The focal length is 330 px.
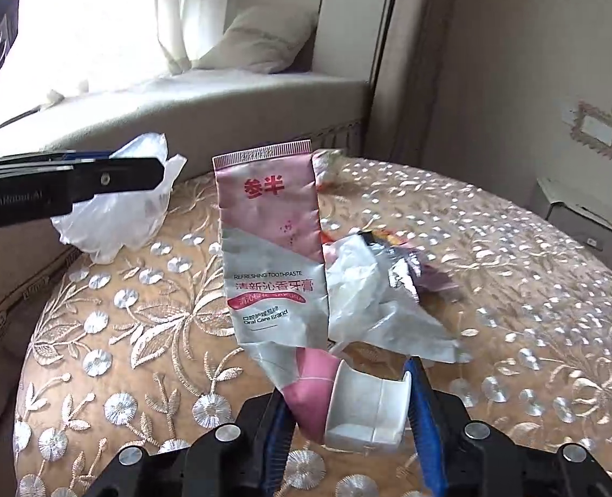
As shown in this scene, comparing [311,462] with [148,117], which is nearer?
[311,462]

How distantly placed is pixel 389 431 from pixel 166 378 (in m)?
0.172

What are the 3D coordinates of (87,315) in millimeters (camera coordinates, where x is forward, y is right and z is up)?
(237, -191, -50)

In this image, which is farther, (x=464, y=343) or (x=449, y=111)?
(x=449, y=111)

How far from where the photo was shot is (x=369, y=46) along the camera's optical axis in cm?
100.3

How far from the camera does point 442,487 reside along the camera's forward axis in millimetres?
54

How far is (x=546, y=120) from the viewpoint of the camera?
43.65 inches

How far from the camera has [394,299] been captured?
0.216 meters

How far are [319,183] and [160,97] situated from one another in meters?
0.320

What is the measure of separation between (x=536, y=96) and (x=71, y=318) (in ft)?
5.354

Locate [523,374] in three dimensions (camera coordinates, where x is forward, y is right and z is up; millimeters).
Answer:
(213, 174, -99)

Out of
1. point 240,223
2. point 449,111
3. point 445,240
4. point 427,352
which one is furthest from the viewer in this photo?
point 449,111

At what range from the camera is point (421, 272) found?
0.270m

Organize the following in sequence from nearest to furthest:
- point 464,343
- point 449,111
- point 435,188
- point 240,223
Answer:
1. point 240,223
2. point 464,343
3. point 435,188
4. point 449,111

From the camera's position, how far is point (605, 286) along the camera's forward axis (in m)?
0.336

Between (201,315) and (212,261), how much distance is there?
73mm

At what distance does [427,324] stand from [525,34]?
4.922ft

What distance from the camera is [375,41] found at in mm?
985

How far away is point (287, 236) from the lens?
0.148 meters

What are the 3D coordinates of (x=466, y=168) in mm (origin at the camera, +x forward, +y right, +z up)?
(1394, 727, 392)

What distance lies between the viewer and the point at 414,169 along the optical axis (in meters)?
0.594

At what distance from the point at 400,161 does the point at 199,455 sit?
4.011 feet

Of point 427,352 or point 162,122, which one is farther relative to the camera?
point 162,122
